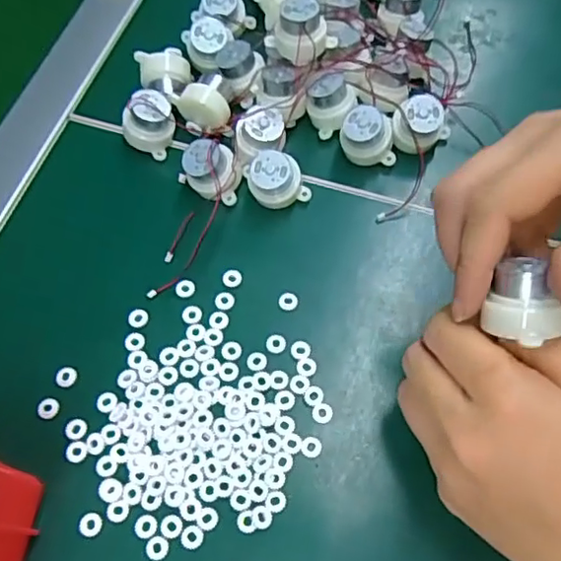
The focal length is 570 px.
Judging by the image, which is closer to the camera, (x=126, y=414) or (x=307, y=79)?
(x=126, y=414)

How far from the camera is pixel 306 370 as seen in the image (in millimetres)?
307

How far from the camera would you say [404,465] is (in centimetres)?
28.7

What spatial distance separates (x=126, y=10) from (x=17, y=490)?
13.44 inches

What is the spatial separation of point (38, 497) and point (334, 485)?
14.7cm

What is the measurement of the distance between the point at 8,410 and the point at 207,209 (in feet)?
0.522

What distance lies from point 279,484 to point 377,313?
109 mm

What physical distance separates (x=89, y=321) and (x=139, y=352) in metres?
0.036

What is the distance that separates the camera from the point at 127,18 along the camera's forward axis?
0.437 meters

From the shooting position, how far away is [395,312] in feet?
1.063

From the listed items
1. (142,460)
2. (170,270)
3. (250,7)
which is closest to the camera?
(142,460)

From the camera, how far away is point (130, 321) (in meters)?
0.324

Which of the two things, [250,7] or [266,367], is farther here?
[250,7]

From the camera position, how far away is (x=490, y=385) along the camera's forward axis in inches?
8.21

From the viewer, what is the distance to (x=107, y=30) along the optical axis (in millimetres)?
435

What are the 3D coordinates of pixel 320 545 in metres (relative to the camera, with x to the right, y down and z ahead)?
(0.020, 0.129, 0.270)

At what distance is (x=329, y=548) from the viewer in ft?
0.885

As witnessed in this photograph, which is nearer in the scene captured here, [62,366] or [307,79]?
[62,366]

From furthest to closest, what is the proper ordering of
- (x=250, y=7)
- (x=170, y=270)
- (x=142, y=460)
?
(x=250, y=7) > (x=170, y=270) > (x=142, y=460)

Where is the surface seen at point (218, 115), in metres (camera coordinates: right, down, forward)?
(-0.038, -0.101, 0.362)

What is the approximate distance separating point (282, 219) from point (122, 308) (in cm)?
10.9

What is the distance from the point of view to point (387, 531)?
272 mm

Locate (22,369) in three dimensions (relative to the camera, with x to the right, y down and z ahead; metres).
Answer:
(-0.139, 0.048, 0.311)
